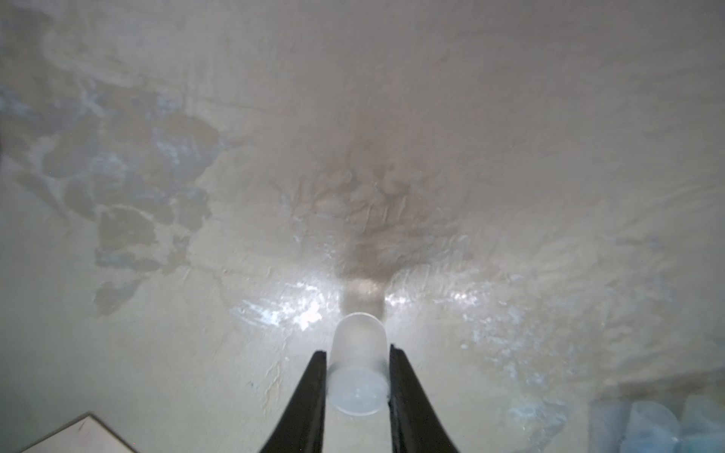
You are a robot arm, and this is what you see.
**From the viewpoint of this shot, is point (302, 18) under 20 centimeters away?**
Yes

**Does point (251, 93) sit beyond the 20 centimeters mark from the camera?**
No

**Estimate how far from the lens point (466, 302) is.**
11.8 centimeters

